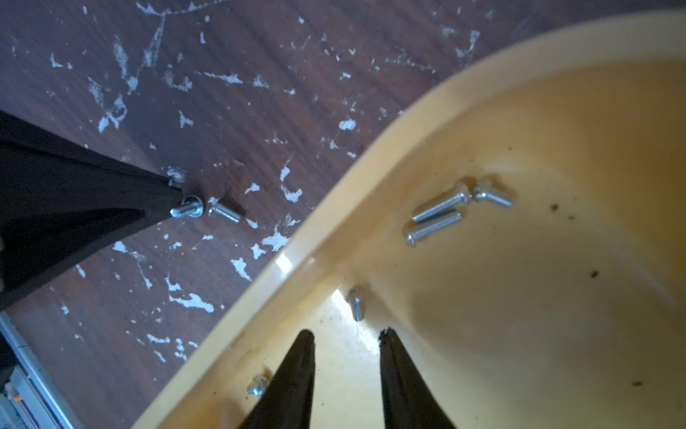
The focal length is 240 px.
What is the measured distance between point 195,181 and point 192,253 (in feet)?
0.132

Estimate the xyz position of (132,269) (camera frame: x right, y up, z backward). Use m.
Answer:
(-0.140, -0.036, -0.160)

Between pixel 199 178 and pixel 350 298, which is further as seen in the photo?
pixel 199 178

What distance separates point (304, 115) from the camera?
115 millimetres

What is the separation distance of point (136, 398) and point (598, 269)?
10.98 inches

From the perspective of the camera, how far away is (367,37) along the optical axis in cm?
10.4

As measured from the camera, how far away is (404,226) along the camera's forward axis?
0.343ft

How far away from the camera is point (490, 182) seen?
0.093 m

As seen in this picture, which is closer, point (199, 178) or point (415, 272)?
point (415, 272)

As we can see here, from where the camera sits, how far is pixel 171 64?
0.133 meters

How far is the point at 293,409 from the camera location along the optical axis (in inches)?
2.73

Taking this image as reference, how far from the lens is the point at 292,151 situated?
0.391 feet

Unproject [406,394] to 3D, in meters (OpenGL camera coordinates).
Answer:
(0.017, -0.047, -0.066)

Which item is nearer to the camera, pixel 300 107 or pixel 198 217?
pixel 300 107

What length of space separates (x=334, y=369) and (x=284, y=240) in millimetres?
67

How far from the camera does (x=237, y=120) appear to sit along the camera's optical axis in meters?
0.126

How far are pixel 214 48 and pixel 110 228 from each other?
0.307ft
